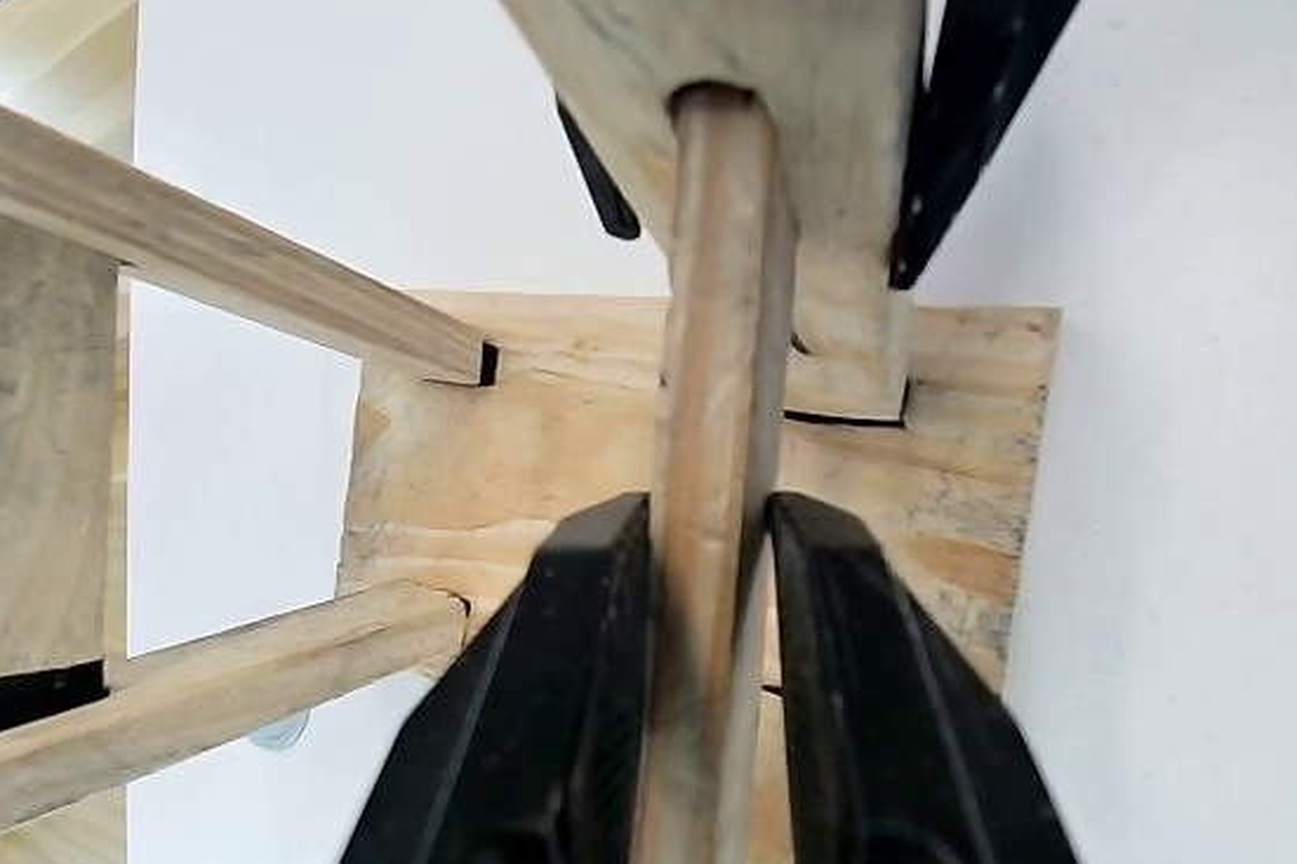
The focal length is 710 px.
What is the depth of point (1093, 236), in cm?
17.3
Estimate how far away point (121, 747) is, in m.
0.147
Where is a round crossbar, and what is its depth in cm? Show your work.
Position in the image: (716, 507)
Opposite edges: (650, 518), (759, 525)
Apparent size = √((759 - 650)² + (525 - 518)²) = 109 px
Real size ≈ 1.3 cm
Distance = focal length × real size / apparent size = 710 × 1.3 / 109 = 8.5 cm
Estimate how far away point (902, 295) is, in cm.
11.4
